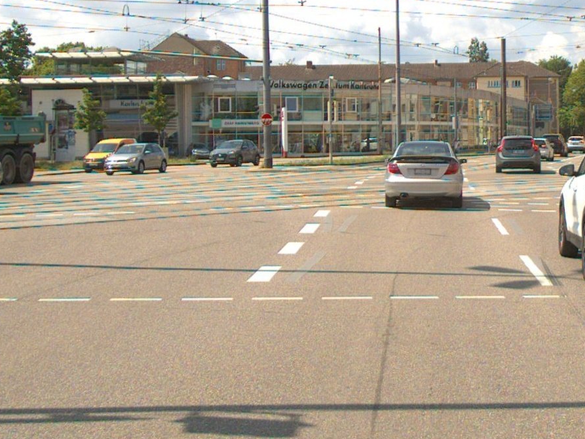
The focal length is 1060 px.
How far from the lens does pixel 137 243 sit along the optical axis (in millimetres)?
16203

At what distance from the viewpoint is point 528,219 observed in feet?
65.1

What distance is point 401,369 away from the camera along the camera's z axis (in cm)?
727

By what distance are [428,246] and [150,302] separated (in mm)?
6223

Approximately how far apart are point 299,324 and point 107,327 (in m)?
1.60

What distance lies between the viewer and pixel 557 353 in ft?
25.3

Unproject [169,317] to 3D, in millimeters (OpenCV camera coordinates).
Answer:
(-1071, 815, 9509)

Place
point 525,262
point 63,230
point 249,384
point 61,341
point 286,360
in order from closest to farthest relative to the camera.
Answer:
point 249,384 → point 286,360 → point 61,341 → point 525,262 → point 63,230

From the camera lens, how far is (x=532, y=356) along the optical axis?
7.59m

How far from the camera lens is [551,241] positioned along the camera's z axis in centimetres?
1632

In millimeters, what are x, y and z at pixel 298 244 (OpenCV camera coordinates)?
(95, 361, 15972)

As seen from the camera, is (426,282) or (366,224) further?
(366,224)

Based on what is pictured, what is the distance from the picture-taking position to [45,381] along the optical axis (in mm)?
6986

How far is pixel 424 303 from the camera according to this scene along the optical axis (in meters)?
10.3

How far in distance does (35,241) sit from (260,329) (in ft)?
27.0

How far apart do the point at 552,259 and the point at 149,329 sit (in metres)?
6.95

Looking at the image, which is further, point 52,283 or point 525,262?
point 525,262

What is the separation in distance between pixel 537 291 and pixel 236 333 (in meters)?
3.82

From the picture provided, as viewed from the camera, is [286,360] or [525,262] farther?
[525,262]

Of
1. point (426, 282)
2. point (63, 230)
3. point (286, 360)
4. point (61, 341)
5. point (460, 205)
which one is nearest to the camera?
point (286, 360)

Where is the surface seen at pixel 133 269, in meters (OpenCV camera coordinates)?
(-1.90, 0.57, 13.10)

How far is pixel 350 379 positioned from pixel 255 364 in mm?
799

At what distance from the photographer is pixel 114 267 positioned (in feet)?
43.9
